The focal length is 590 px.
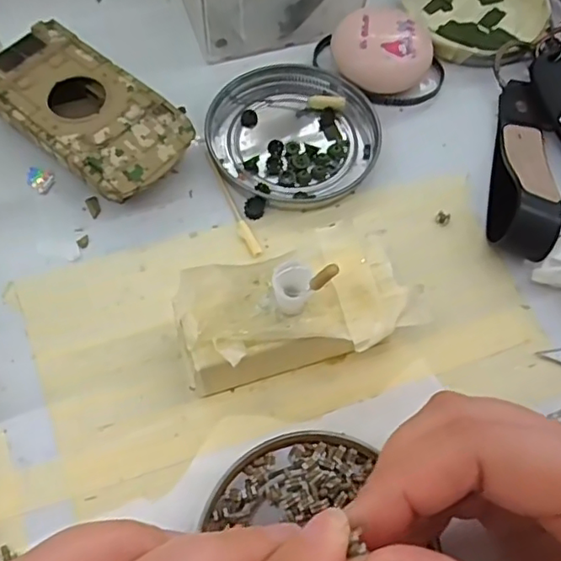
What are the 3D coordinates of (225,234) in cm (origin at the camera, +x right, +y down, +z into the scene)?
(-2.4, -2.0, 25.6)

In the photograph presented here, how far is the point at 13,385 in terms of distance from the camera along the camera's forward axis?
225mm

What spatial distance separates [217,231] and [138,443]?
3.68 inches

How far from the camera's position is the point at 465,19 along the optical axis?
32.2 centimetres

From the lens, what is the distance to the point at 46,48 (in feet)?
0.88

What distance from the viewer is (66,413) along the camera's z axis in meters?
0.22

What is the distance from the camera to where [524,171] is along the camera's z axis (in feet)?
0.84

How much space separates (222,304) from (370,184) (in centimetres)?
10.5

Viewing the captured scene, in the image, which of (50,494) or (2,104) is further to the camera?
(2,104)

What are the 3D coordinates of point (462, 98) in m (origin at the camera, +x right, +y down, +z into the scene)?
(0.092, -0.093, 0.300)

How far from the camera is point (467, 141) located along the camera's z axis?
0.29 metres

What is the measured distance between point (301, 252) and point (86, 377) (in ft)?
0.31

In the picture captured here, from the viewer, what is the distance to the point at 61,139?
0.25 metres

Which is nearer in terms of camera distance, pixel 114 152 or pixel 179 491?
pixel 179 491

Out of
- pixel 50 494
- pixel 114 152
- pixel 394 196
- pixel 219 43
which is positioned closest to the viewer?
pixel 50 494

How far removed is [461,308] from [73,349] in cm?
15.8

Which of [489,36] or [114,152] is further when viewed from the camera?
[489,36]

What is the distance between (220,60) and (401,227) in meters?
0.13

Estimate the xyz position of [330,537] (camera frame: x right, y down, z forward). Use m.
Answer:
(0.012, 0.059, 0.136)

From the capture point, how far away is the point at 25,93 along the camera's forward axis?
256 mm

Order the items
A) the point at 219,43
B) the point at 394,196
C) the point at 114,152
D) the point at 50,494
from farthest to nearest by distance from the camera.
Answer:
the point at 219,43 → the point at 394,196 → the point at 114,152 → the point at 50,494

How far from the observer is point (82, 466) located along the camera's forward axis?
21.2 centimetres

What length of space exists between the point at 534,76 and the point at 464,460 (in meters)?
0.22
